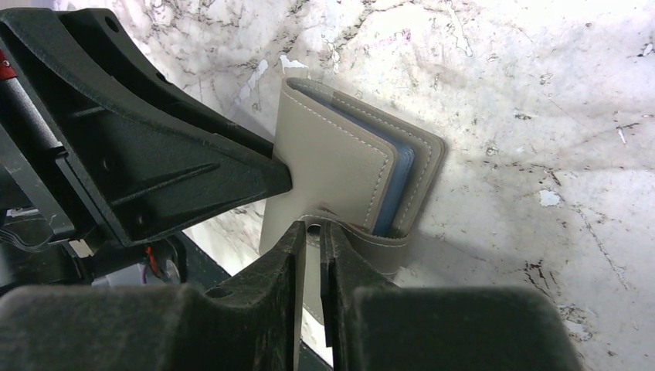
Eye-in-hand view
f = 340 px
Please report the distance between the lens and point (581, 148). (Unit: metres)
0.098
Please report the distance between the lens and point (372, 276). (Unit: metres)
0.085
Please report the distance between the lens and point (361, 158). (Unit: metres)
0.131
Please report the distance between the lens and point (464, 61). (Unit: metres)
0.114
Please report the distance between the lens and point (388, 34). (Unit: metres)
0.131
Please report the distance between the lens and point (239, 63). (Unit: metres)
0.200
